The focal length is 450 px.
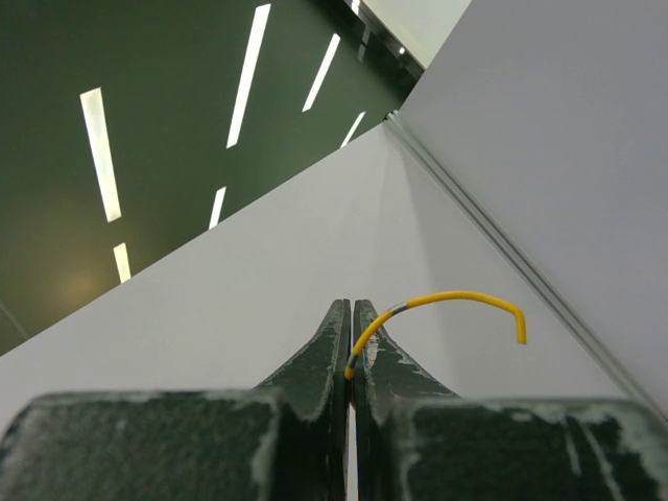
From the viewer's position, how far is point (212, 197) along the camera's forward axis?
2.989 metres

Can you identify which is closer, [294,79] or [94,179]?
[94,179]

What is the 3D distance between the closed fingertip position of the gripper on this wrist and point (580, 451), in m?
0.120

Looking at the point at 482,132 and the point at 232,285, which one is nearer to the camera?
the point at 232,285

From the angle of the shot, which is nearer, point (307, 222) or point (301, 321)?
point (301, 321)

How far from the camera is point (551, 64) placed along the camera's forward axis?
2.369 feet

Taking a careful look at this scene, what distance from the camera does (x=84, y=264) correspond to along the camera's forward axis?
8.332ft

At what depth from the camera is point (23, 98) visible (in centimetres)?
154.0

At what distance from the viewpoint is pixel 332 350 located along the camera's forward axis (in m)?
0.098

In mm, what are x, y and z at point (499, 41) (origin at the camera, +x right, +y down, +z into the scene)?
(287, -363, 765)

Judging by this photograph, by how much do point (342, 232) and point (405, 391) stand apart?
2.612ft

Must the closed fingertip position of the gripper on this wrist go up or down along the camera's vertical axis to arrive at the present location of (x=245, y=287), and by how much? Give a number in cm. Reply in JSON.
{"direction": "down", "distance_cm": 4.4}

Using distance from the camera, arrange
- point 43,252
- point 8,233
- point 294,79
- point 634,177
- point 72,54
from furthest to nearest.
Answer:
point 294,79 → point 43,252 → point 8,233 → point 72,54 → point 634,177

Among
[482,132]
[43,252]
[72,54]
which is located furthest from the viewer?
[43,252]

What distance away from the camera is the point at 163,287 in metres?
0.733

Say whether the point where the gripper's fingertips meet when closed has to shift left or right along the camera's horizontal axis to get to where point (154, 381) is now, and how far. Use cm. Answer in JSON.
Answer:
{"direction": "left", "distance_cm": 27.1}

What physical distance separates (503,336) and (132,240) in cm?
236.1

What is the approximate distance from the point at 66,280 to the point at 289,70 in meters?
1.681

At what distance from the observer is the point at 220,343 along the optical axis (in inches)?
28.70

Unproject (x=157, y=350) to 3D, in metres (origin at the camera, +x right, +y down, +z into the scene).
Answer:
(-0.268, 0.151, 0.698)

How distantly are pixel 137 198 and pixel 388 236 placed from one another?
1928 mm

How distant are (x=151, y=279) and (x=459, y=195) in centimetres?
63.9

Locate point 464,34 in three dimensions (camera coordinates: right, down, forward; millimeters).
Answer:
(239, -392, 806)

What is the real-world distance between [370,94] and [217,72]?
1522mm

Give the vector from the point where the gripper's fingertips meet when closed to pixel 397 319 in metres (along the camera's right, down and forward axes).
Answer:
(0.112, 0.111, 0.691)

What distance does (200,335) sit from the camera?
2.374 ft

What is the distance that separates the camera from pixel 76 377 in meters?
0.653
